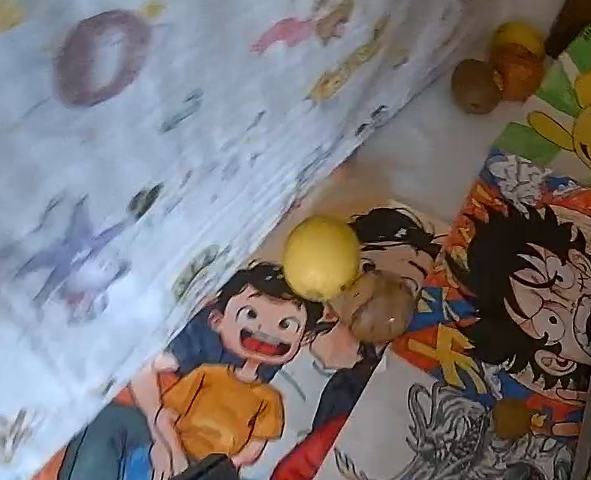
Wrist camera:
Prompt: Is it the case that the point at 293,218 is closer to the camera than the point at 529,91? Return JSON.
Response: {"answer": true}

Prompt: Next: depth of the point at 376,393 minus depth of the point at 148,224. [mm] Return JSON.
Response: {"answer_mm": 102}

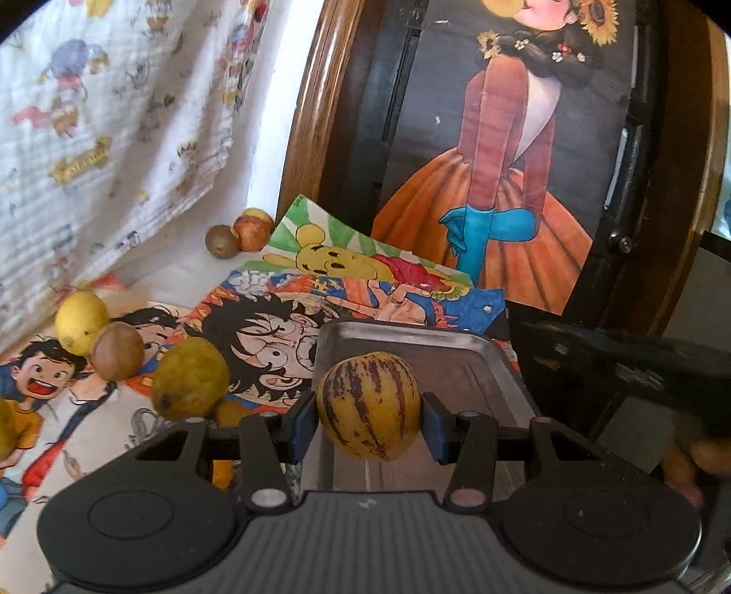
Prompt: Is it the case that the point at 376,448 is closer to the camera than the point at 156,249? Return JSON.
Response: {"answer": true}

Prompt: Next: depth of the point at 521,316 minus depth of the point at 275,212. [mm] Return JSON.
Response: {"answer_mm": 272}

